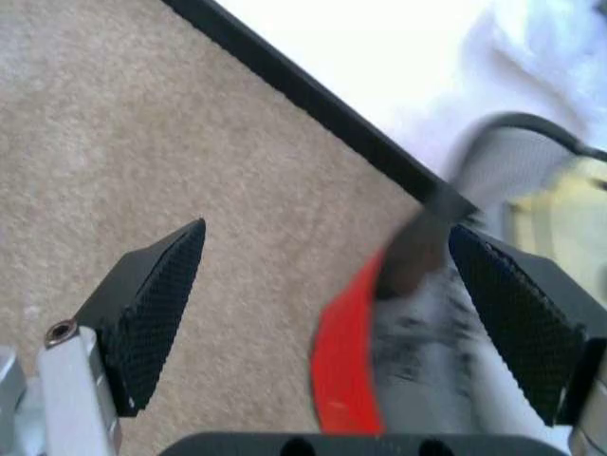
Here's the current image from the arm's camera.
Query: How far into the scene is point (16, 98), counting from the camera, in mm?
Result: Approximately 359 millimeters.
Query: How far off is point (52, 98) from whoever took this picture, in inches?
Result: Approximately 14.7 inches.
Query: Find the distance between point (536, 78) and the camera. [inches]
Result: Approximately 13.7 inches.
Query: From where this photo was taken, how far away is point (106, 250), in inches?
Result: Approximately 13.5 inches.
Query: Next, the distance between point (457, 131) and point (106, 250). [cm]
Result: Approximately 46.6 centimeters.
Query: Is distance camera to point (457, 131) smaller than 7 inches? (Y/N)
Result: N.
